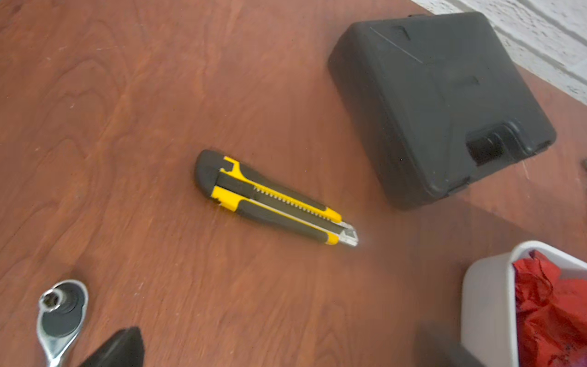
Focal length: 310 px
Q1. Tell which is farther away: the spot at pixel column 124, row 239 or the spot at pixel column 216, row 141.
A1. The spot at pixel column 216, row 141 is farther.

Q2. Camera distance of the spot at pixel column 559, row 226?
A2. Its depth is about 43.6 centimeters.

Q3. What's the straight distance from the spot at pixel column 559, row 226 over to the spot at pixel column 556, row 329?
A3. Around 20.6 centimeters, point to point.

